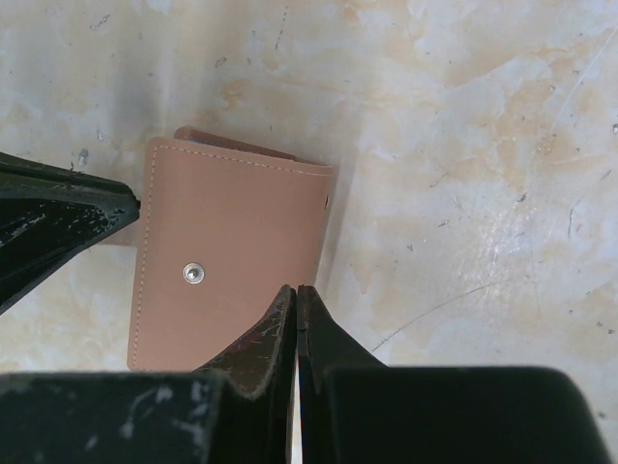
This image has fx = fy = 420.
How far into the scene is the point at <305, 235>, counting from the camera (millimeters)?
Estimated at 177 mm.
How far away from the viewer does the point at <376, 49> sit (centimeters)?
17.5 cm.
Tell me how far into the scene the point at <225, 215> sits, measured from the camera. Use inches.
Looks like 6.5 in.
